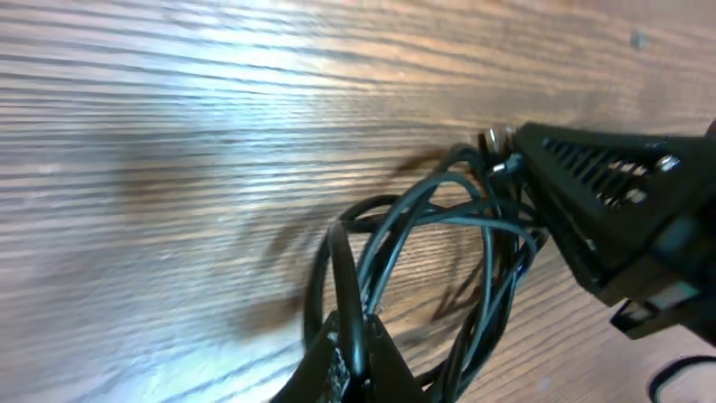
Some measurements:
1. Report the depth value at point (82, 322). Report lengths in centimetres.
13.4 centimetres
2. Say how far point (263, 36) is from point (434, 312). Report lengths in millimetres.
166 millimetres
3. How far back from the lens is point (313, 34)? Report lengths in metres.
0.161 metres
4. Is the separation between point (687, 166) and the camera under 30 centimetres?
yes
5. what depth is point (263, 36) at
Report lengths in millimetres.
152 millimetres
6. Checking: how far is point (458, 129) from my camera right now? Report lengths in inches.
7.9 inches
